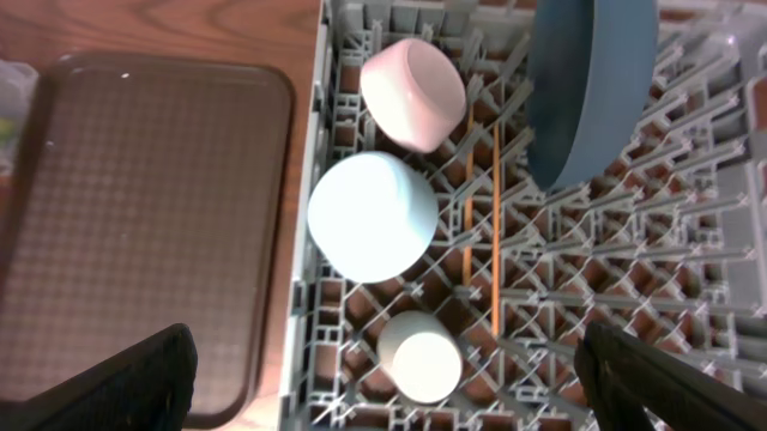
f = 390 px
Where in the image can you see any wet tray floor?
The camera can't see the wet tray floor from here.
What's the actual width across the cup seen at (420, 360)?
Approximately 6.3 cm.
depth from camera for the cream bowl seen at (414, 93)
Estimated at 35.8 cm.
Give a pixel on a plate, and its distance along the optical axis in cm.
(593, 84), 23.4 cm
